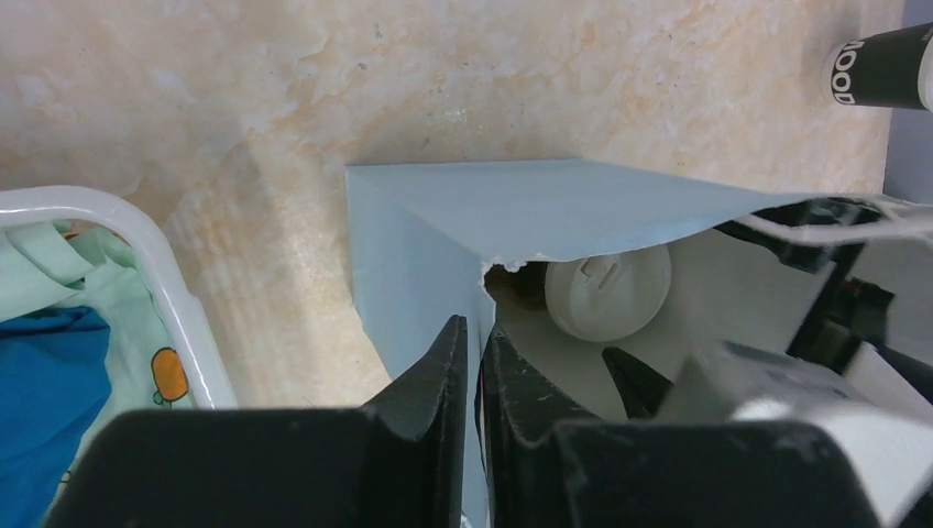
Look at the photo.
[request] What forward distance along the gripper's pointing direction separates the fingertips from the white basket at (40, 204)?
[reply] Approx. 65 mm.
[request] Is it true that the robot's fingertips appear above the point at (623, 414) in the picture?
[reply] Yes.
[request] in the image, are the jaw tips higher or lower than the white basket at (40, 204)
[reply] Lower.
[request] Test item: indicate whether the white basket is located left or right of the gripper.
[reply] Left.
